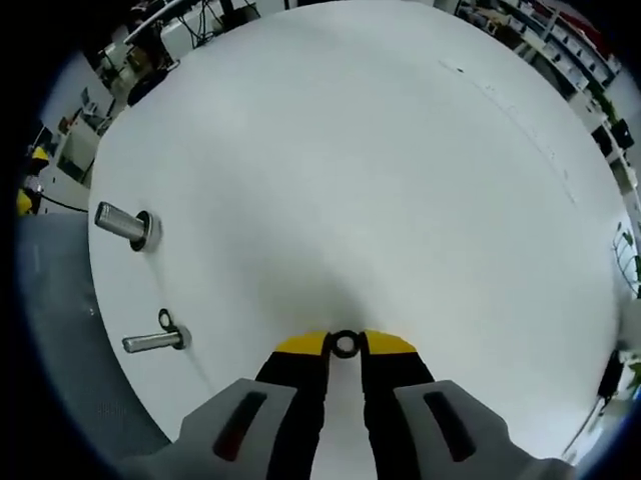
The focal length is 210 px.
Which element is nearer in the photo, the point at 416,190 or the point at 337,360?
the point at 337,360

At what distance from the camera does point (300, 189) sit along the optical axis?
0.489ft

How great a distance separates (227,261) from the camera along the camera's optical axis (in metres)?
0.137

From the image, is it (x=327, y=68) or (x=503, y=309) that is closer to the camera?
(x=503, y=309)

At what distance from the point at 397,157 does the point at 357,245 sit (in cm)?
7.9

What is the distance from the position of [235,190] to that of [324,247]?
84mm

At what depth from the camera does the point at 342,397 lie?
11.4 cm

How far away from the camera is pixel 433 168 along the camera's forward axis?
153mm

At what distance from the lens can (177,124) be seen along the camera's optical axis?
0.581 feet

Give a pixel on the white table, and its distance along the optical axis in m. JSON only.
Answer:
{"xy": [381, 170], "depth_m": 0.152}

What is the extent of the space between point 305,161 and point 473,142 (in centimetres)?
16.3

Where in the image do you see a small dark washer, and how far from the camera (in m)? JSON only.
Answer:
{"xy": [345, 344], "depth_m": 0.117}

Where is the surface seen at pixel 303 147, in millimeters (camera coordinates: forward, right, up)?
(158, -26, 75)

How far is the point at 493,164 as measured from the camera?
0.513 ft

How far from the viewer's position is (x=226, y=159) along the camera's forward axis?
0.158 metres

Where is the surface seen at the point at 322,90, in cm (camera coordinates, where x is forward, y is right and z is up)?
(17.7, -1.4, 15.3)

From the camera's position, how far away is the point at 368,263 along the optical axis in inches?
5.35

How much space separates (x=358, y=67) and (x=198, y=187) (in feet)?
0.719

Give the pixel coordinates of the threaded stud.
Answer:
(122, 223)

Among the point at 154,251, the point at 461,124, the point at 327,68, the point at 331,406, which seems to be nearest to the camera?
the point at 331,406
